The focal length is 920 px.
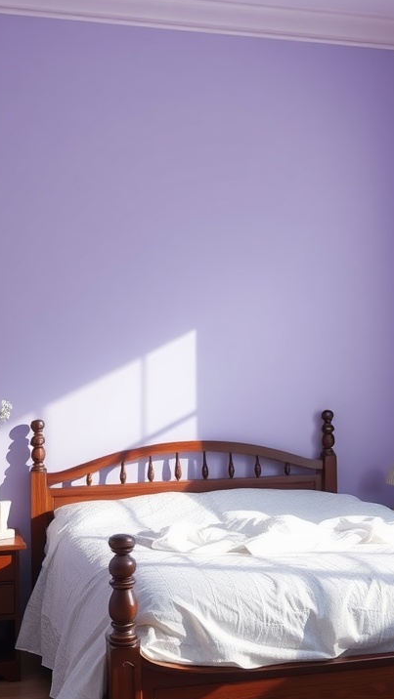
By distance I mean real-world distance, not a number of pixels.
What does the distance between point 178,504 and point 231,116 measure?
1881 millimetres

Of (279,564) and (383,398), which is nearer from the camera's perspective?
(279,564)

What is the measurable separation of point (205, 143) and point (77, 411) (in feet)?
4.63

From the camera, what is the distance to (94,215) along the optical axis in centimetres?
420

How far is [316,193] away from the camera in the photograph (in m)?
4.52

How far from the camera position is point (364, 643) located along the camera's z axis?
2.52 m

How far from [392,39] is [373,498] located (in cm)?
230

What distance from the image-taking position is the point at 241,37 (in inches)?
174

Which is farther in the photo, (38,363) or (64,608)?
(38,363)

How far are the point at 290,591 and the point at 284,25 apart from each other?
296 cm

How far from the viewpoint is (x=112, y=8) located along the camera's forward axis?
420 centimetres

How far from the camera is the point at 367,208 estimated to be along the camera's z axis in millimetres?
4605

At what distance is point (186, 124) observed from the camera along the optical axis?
4.35 m

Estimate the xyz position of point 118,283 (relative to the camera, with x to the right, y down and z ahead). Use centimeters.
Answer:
(-36, -30, 421)

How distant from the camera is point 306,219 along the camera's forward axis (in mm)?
4500

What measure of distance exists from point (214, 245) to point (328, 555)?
1.90m

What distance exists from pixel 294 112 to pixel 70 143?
112 cm

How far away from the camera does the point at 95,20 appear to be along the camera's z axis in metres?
4.22

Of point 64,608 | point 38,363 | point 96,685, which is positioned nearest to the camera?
point 96,685

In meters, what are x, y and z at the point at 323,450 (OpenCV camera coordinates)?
(0.61, 0.49, 4.42)

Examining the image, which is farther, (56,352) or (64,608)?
(56,352)

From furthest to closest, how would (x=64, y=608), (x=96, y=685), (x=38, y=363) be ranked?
1. (x=38, y=363)
2. (x=64, y=608)
3. (x=96, y=685)

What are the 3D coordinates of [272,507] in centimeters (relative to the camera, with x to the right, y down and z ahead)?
(31, 65, 379)
